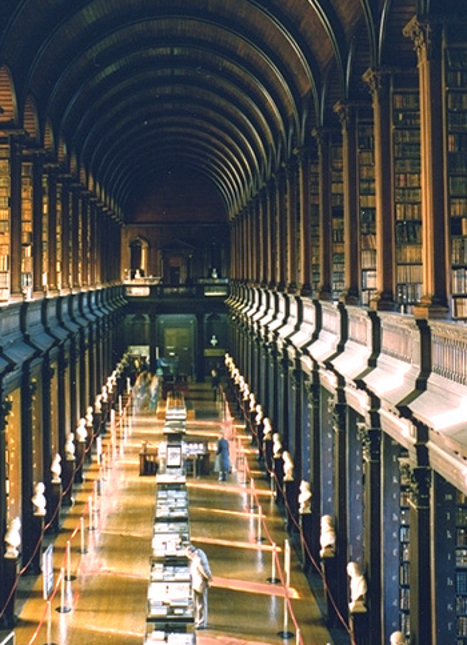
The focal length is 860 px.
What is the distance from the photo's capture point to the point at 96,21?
60.9 feet

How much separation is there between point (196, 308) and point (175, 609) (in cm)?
3389

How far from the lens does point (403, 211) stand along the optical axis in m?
11.6

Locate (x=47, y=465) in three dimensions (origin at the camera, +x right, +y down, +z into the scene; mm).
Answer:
(-3784, 2913, 17612)

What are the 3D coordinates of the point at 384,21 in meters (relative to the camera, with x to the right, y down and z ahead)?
(1.88, -3.74, 10.60)

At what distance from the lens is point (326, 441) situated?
14662mm

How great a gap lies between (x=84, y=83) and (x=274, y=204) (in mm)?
6256

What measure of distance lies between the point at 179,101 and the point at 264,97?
21.6 ft

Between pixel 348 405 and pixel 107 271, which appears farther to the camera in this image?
pixel 107 271

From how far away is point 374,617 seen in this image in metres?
9.92

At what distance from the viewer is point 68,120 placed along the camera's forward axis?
2264 centimetres

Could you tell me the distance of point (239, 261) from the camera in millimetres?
38875

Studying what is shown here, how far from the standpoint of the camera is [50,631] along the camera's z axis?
1133 cm

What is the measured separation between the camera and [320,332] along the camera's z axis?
14.9 meters

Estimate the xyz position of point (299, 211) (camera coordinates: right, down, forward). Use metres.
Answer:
(1.46, -2.46, 18.90)

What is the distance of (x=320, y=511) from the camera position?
14.5m

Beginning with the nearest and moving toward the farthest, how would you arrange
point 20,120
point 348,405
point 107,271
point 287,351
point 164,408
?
point 348,405 → point 20,120 → point 287,351 → point 164,408 → point 107,271

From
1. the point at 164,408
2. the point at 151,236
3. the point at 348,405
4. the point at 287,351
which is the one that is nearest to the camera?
the point at 348,405

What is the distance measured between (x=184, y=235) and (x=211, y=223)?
1.53 metres

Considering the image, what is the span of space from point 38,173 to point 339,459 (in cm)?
981

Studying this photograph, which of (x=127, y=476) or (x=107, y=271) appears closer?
(x=127, y=476)

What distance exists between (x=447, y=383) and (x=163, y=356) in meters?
36.4

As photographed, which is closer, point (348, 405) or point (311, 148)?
point (348, 405)
